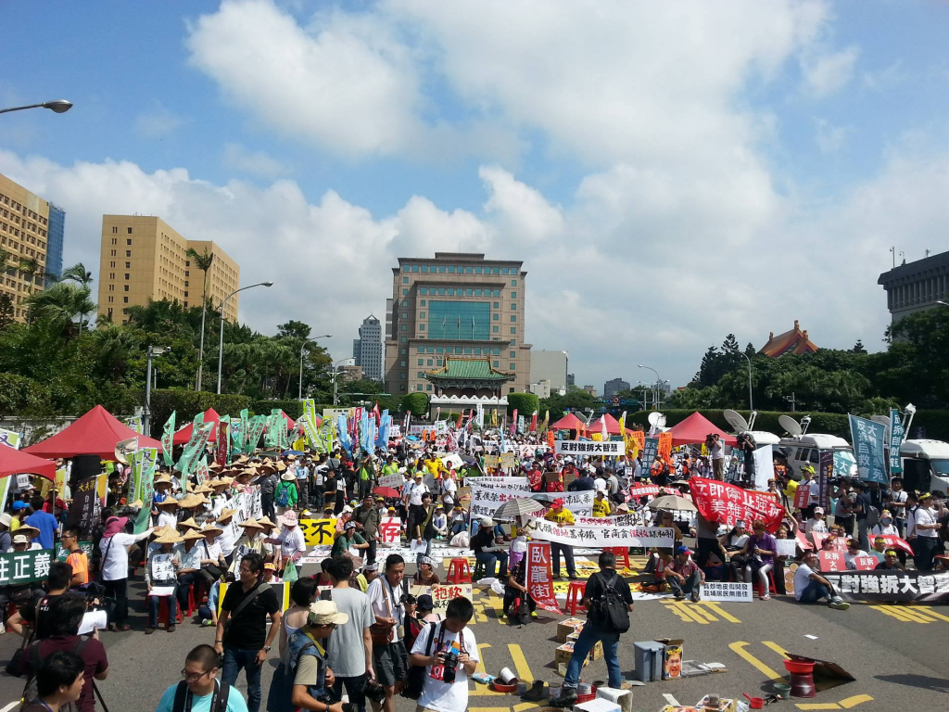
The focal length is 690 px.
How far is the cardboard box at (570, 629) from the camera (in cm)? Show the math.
Edges: (557, 640), (584, 621)
True size ~ 40.2 cm
Apparent size = sqrt((584 - 557)**2 + (640 - 621)**2) = 33 px
Distance = focal length * true size / apparent size = 690 * 40.2 / 33 = 840.5 cm
